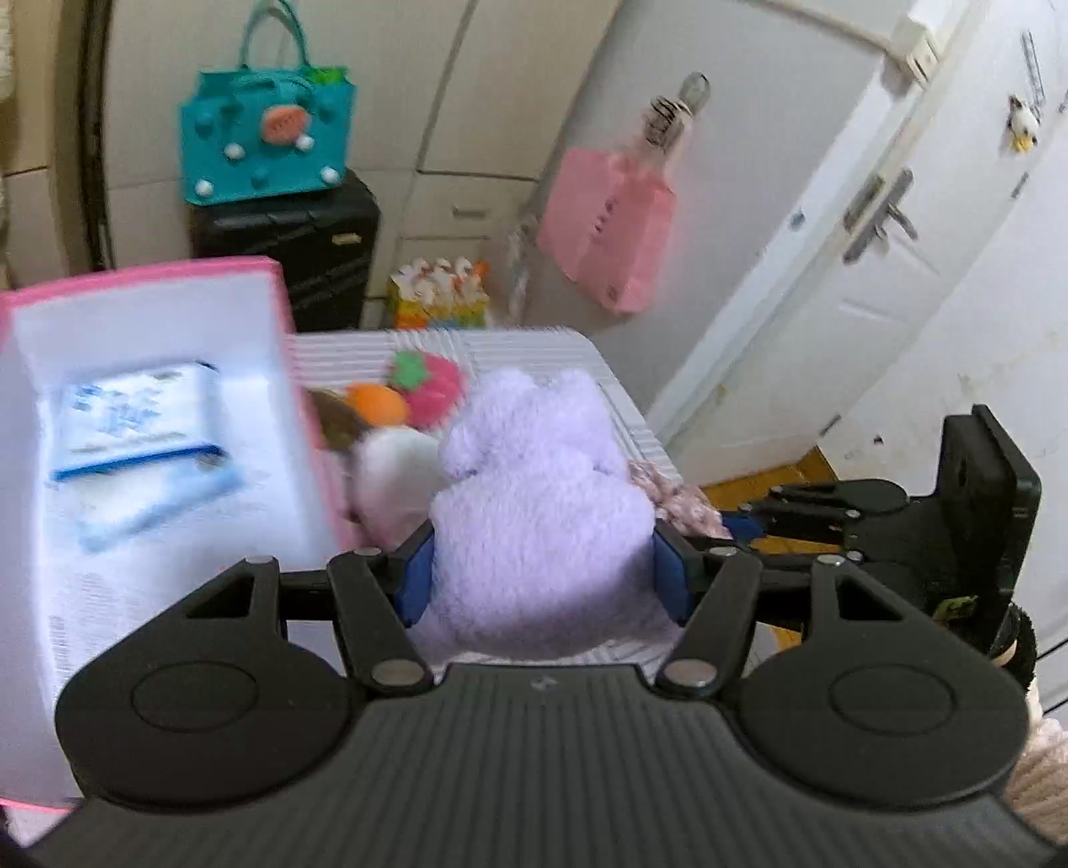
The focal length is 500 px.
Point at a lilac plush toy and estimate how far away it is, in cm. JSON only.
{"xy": [543, 529], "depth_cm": 12.2}
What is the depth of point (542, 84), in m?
0.945
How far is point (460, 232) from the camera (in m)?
1.190
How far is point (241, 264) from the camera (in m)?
0.260
